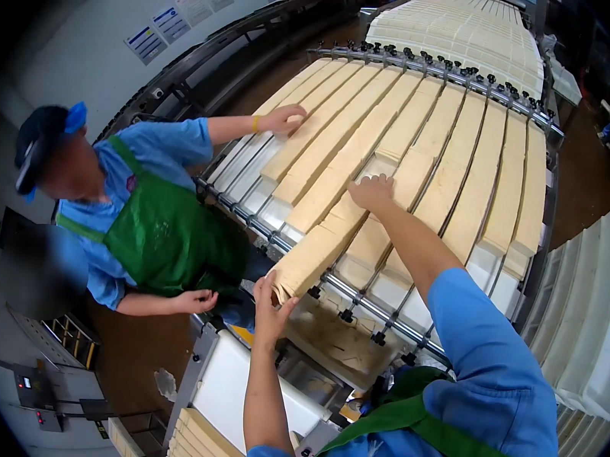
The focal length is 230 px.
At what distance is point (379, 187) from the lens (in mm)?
535

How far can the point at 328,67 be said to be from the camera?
879 millimetres

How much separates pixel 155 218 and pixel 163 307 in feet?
0.79

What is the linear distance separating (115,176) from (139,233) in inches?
6.46

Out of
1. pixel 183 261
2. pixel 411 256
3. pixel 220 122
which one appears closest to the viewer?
pixel 411 256

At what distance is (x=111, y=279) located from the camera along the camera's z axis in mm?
482

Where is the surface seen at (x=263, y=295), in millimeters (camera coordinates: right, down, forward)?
(-82, 131, 442)

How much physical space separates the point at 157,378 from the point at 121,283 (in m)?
2.18

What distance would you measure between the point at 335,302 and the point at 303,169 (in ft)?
2.77

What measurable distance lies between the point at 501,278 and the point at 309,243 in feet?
1.60

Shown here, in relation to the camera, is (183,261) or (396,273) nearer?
(396,273)

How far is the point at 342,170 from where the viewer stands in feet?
2.07

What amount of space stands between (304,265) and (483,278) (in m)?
0.44

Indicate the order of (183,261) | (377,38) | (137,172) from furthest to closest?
(377,38) > (183,261) > (137,172)

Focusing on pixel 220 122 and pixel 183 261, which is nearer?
pixel 183 261

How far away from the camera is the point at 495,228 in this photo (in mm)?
424

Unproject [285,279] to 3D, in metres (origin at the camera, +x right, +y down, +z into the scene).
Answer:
(-0.040, 0.103, 0.472)

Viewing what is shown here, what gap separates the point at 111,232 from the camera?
0.44m

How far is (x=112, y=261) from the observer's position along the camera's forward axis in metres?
0.44

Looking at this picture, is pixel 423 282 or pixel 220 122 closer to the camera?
pixel 423 282

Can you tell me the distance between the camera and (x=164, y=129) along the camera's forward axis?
539 millimetres

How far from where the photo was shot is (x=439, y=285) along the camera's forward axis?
10.79 inches

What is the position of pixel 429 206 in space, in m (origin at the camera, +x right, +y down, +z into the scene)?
(0.301, -0.056, 0.510)
